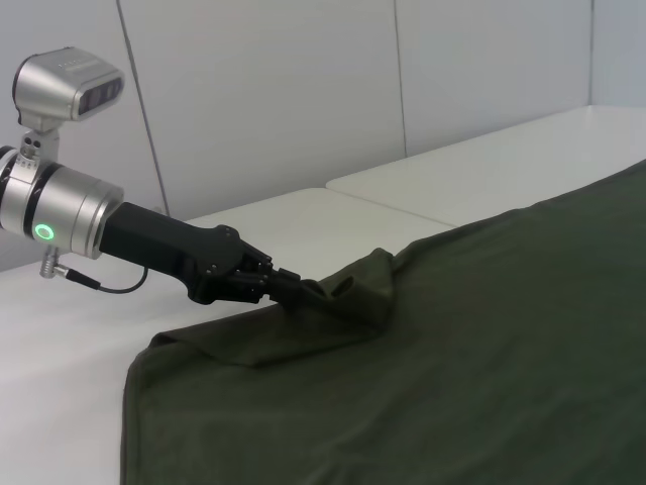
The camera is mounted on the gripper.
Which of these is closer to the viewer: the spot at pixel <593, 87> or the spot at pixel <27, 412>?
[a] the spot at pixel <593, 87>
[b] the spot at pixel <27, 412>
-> [b]
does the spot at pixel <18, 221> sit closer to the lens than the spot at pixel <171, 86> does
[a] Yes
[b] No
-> [a]
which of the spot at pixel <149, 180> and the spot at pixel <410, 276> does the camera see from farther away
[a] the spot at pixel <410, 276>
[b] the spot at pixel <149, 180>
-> [b]
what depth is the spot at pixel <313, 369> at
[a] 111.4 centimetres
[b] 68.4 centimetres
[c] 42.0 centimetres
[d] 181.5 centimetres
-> [c]
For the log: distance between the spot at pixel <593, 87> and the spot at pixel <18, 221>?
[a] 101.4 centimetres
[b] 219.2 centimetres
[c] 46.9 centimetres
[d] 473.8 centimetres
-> [a]
